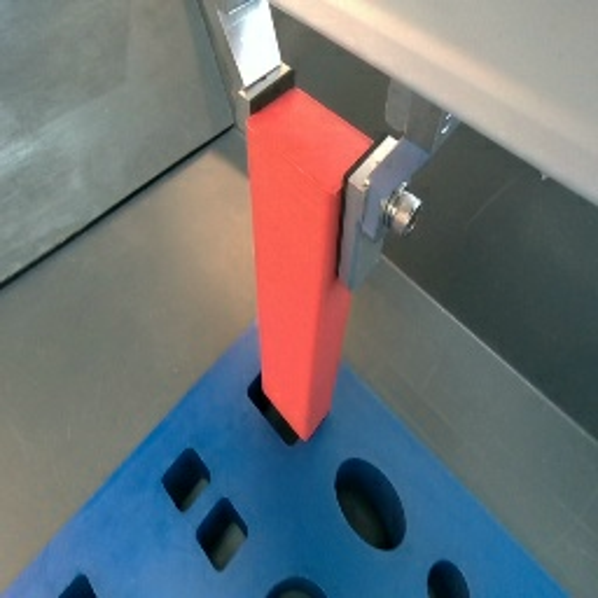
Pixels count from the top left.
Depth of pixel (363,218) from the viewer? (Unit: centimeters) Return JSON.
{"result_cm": 11.0}
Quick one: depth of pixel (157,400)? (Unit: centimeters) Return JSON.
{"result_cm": 29.2}
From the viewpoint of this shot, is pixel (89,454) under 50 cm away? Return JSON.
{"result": true}
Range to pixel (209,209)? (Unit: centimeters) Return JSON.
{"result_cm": 39.5}
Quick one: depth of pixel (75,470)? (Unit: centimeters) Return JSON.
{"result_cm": 26.5}
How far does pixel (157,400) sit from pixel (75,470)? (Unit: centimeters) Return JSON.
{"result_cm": 6.6}
